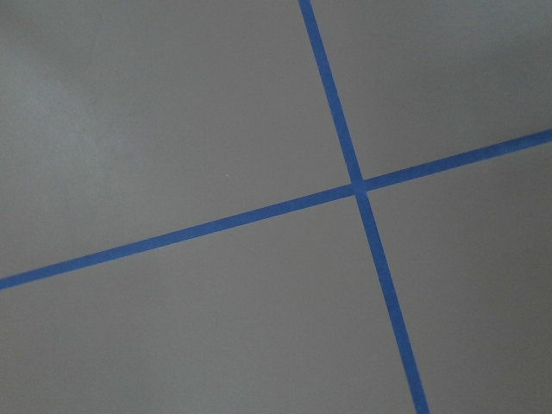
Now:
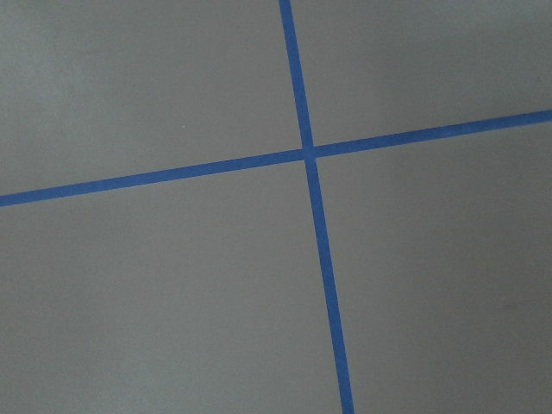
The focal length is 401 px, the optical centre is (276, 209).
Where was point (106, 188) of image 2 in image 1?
[156, 246]
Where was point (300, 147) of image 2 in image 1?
[349, 182]
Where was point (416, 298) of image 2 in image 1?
[496, 331]
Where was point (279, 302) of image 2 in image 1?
[346, 348]
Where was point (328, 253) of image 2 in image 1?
[392, 290]
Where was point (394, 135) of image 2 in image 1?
[447, 159]
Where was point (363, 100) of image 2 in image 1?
[409, 127]
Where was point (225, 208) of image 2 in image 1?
[278, 253]
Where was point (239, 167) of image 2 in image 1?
[288, 210]
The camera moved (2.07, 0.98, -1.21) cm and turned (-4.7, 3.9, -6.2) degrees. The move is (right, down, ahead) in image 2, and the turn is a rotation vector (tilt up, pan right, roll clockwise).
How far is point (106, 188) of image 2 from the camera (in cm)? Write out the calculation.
Match in image 1: (156, 246)
Lens distortion: small
Corrected for the turn = (156, 246) rotated by (4.7, -3.9, 6.2) degrees = (124, 199)
Parallax in x = 124 − 106 = 18 px
Pixels from centre = 124 − 276 = -152 px
Depth = (focal length × move right − pixels from centre × move ahead) / parallax = (401 × 2.07 − (-152) × (-1.21)) / 18 = (830.07 − 183.92) / 18 = 646.15 / 18 = 35.9 cm
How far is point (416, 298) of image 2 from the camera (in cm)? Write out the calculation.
Match in image 1: (496, 331)
Lens distortion: small
Corrected for the turn = (496, 331) rotated by (4.7, -3.9, 6.2) degrees = (446, 313)
Parallax in x = 446 − 416 = 30 px
Pixels from centre = 446 − 276 = 170 px
Depth = (focal length × move right − pixels from centre × move ahead) / parallax = (401 × 2.07 − 170 × (-1.21)) / 30 = (830.07 − (-205.7)) / 30 = 1035.77 / 30 = 34.5 cm
